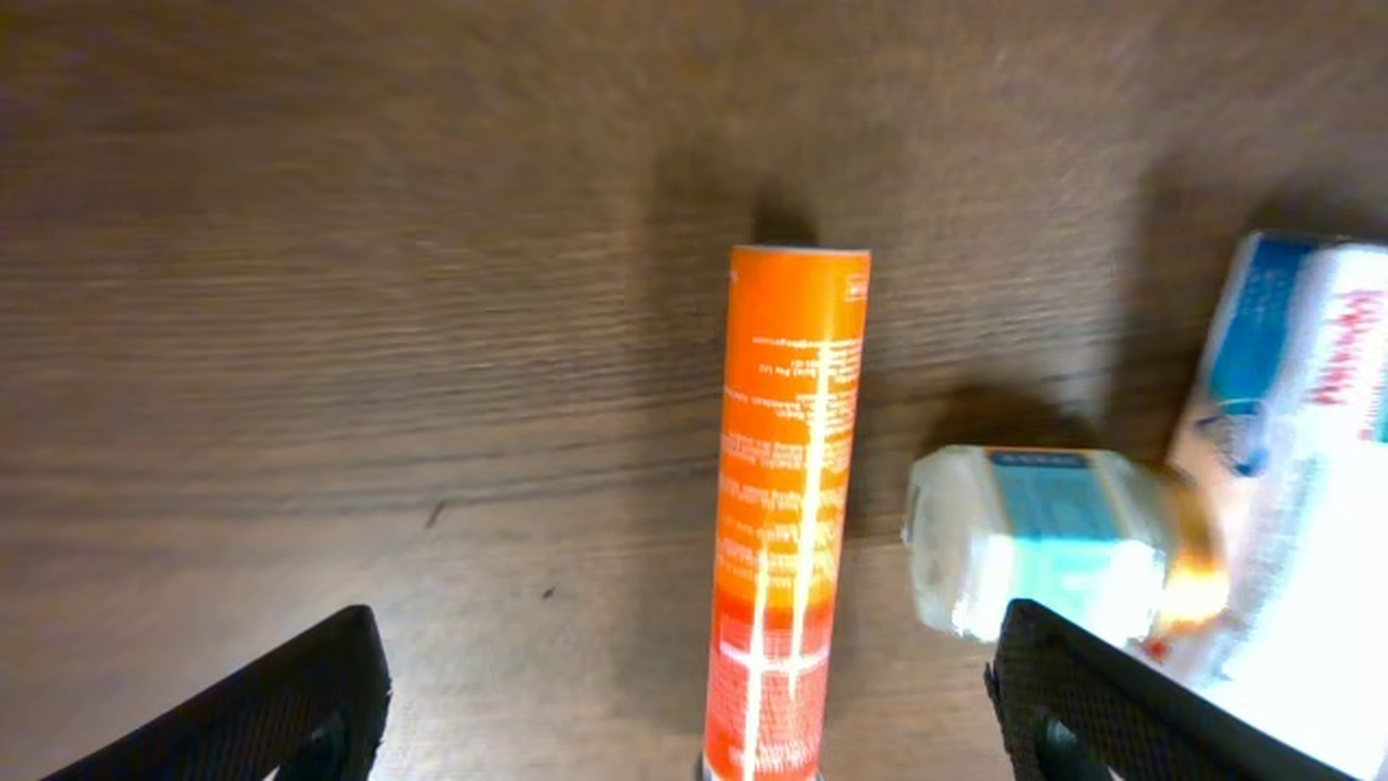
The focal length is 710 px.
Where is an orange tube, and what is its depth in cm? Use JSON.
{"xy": [797, 289], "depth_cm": 12.7}
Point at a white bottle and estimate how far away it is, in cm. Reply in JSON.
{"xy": [1057, 528], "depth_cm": 13.2}
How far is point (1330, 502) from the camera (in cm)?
13.5
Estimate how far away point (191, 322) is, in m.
0.158
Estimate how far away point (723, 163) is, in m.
0.149
